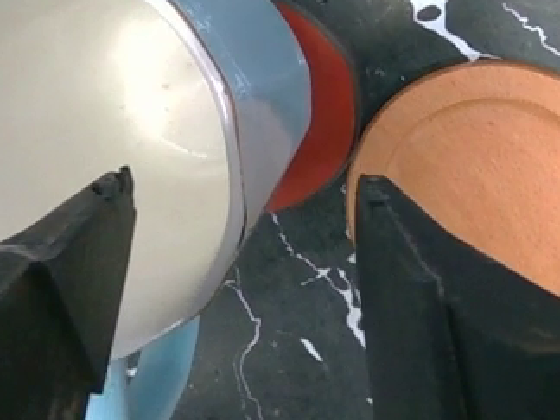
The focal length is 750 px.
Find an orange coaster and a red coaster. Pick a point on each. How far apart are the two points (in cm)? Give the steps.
Orange coaster: pixel (498, 142), depth: about 22.8 cm
Red coaster: pixel (324, 147), depth: about 24.2 cm
Gap across the image: about 5.2 cm
Depth gap = 24.2 - 22.8 = 1.4 cm
Total distance = sqrt(gap across the image^2 + depth gap^2) = sqrt(5.2^2 + 1.4^2) = 5.4 cm
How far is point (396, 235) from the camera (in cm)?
10.6
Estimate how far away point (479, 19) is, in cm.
22.9
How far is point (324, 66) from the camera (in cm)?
23.8
